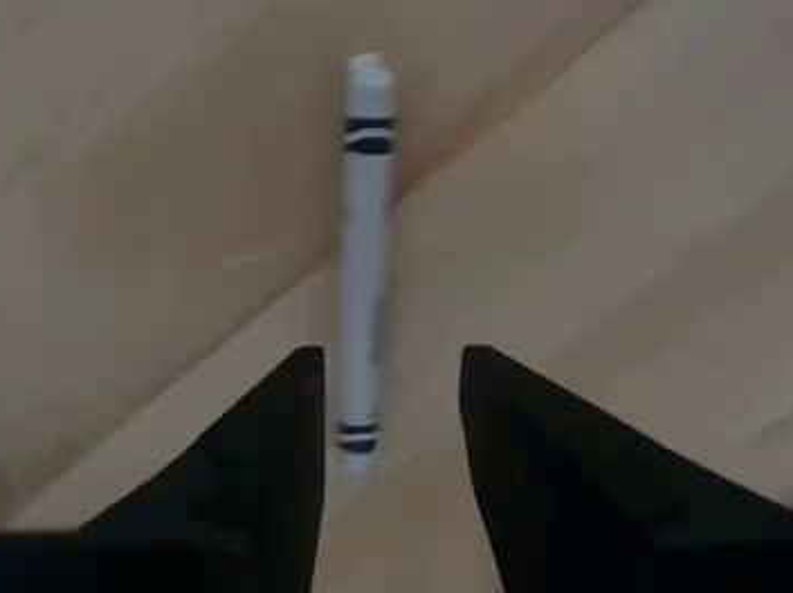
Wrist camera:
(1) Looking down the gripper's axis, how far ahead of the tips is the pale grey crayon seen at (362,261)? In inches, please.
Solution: approximately 1.5 in
